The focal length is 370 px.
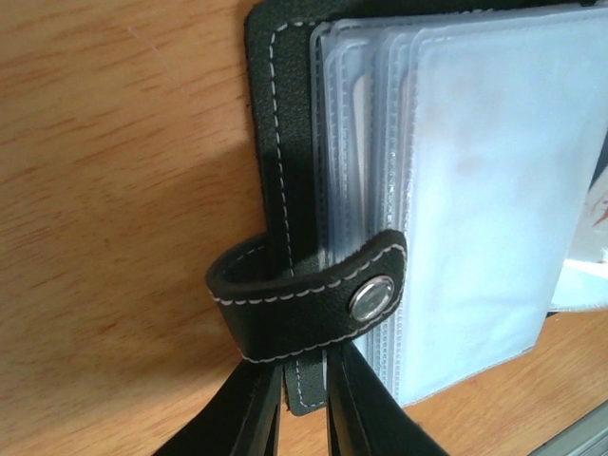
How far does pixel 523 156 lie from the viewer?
0.268ft

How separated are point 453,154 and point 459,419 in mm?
135

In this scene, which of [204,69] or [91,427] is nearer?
[204,69]

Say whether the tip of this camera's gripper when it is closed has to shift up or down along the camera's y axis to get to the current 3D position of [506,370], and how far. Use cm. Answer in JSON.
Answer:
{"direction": "down", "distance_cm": 2.7}

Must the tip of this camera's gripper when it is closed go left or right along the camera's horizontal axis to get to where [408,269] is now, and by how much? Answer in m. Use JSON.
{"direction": "right", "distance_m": 0.023}

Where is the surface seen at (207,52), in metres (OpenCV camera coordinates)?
(-0.015, -0.028, 0.061)

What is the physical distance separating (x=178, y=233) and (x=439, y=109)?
5.4 centimetres

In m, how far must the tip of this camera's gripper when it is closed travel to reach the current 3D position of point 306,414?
0.032

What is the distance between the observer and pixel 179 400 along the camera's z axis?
3.62 inches

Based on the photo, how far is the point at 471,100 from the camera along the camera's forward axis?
0.227 feet

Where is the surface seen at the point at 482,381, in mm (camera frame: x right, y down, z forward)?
(74, 64, 151)

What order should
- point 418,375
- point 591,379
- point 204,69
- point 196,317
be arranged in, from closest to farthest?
point 204,69 < point 196,317 < point 418,375 < point 591,379

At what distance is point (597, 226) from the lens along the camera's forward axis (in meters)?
0.105

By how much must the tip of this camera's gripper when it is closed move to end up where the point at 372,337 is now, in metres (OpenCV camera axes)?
(0.017, -0.007, -0.005)

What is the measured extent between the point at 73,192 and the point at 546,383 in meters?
0.212

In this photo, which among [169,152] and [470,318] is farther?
[470,318]

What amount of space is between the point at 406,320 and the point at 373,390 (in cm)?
2.9

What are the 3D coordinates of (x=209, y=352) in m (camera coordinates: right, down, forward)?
(-0.022, 0.031, 0.089)

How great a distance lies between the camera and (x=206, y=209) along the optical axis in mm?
73

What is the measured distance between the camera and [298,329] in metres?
0.067

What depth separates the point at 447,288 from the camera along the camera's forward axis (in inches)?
3.59

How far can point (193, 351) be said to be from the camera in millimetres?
87

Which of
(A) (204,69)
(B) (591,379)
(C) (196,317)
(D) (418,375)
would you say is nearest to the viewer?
(A) (204,69)

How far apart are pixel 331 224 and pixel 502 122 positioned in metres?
0.040

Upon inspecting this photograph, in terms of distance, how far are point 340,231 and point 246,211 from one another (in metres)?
0.020

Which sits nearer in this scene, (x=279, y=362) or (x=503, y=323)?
(x=279, y=362)

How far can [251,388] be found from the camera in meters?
0.067
